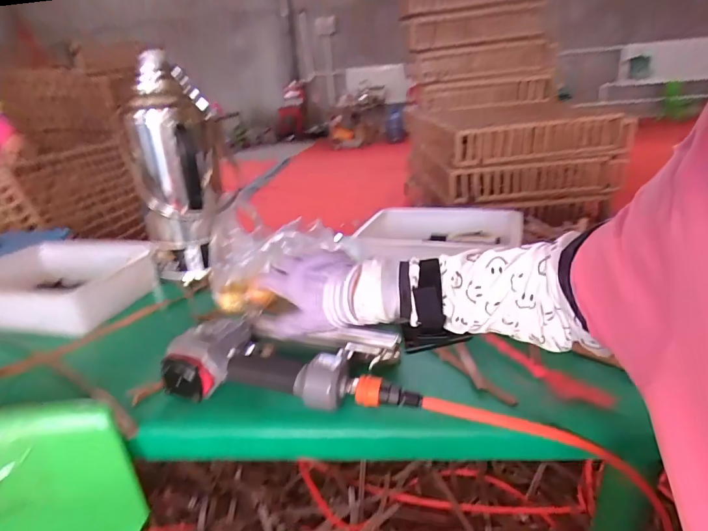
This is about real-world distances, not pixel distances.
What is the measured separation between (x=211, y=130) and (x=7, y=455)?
22.01 inches

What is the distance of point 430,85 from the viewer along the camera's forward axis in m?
2.054

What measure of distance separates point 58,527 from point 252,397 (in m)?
0.232

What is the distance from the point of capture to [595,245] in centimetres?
28.3

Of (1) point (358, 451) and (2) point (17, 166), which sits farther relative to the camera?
(2) point (17, 166)

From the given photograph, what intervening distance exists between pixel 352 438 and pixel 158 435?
0.662 feet

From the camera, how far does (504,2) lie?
1661mm

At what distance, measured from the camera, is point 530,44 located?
183.9 centimetres

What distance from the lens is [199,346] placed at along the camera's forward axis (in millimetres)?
464

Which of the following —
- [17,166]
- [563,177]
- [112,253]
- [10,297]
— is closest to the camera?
[10,297]

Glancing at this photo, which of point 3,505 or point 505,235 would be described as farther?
point 505,235

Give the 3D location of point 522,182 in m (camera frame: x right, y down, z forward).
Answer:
(0.728, -0.357, 1.828)

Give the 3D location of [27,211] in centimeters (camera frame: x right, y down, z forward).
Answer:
(-100.2, -16.7, 130.3)

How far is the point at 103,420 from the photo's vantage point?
0.420m

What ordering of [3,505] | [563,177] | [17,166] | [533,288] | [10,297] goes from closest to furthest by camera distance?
[533,288] < [3,505] < [10,297] < [17,166] < [563,177]

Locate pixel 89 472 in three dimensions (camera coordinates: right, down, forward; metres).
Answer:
(-0.263, 0.206, 0.422)

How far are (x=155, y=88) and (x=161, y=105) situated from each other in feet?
0.086

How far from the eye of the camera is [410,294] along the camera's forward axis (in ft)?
1.277

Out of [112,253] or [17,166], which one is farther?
[17,166]

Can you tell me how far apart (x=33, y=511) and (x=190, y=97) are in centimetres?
61.0

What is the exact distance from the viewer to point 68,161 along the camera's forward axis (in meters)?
1.479

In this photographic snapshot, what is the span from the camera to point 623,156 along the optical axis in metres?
1.607

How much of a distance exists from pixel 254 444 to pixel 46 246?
61.9cm
